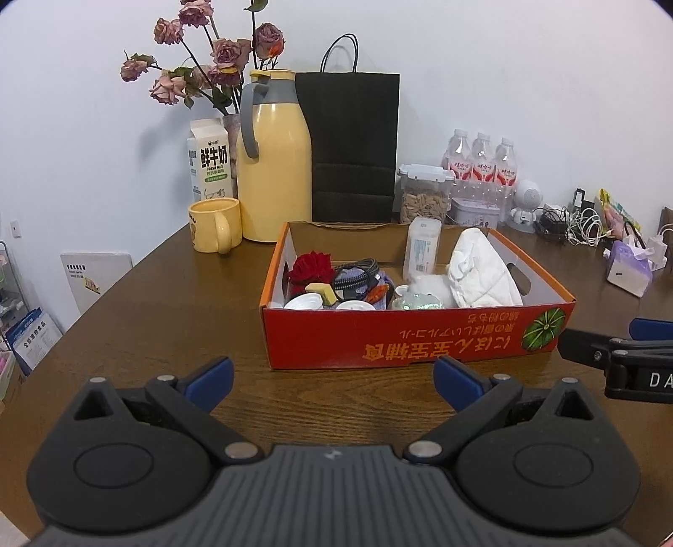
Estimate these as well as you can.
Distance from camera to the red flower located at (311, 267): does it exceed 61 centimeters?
no

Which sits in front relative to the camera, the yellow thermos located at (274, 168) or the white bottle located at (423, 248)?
the white bottle

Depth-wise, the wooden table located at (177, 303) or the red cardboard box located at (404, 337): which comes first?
the red cardboard box

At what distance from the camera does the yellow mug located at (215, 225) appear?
48.8 centimeters

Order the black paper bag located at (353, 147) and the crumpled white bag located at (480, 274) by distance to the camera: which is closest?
the crumpled white bag

